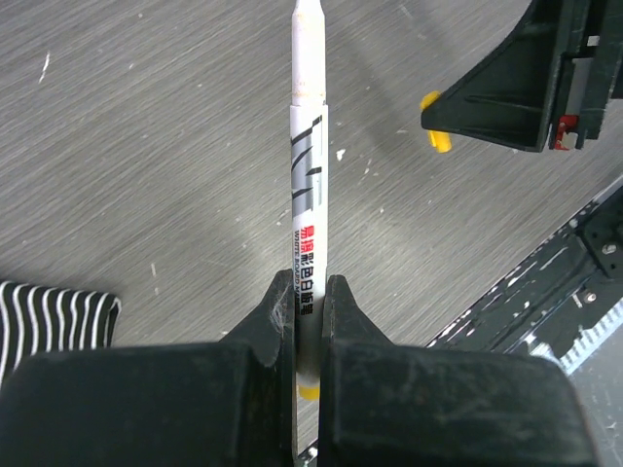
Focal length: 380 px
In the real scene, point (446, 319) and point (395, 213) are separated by 11 cm, point to point.
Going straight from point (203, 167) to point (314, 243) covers 23 cm.
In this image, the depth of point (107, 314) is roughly 28 cm.
